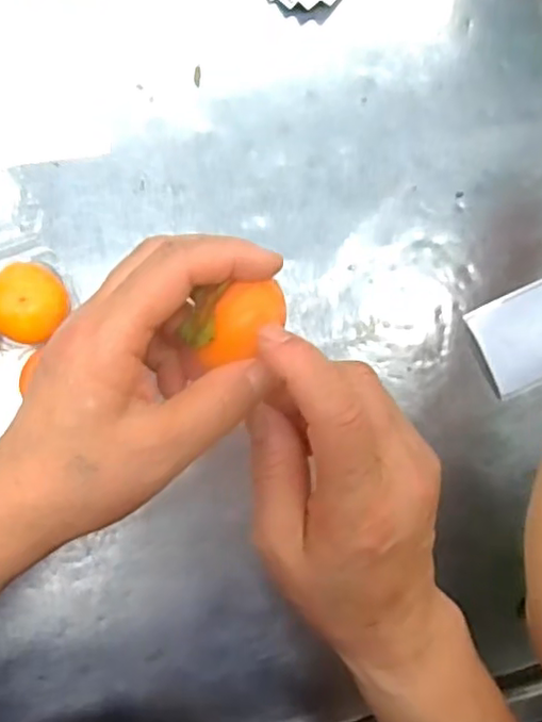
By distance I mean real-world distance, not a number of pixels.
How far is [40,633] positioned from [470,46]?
51.9 centimetres

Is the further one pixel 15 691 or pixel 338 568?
pixel 15 691

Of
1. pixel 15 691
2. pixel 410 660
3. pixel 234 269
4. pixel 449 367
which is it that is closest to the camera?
pixel 234 269

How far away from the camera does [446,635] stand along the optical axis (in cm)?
30.0

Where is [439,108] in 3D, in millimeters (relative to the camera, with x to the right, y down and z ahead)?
(122, -187, 513)

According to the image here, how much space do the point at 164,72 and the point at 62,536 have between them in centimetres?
35.3

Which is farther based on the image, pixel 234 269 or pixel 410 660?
pixel 410 660

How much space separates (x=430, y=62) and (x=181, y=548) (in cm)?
39.6

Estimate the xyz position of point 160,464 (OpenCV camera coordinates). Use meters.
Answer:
(-0.041, 0.038, 0.240)

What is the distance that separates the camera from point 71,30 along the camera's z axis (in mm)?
458

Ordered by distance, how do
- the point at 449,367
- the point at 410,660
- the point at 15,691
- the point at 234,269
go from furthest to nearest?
the point at 449,367 > the point at 15,691 > the point at 410,660 > the point at 234,269

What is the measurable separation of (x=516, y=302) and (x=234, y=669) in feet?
1.077

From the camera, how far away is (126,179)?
1.507 feet

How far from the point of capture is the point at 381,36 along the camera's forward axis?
504 mm

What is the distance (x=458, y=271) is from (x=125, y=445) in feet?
1.131

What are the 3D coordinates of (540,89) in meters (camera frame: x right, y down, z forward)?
(0.201, -0.204, 0.532)

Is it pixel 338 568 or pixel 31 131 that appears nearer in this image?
pixel 338 568

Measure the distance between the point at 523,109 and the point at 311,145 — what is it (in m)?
0.168

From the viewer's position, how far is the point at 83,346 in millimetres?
234

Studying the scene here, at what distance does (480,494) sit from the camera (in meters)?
0.501

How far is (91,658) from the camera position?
43.8 cm

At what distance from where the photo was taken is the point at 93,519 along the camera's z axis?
238 millimetres

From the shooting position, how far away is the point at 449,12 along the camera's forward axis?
1.702 feet
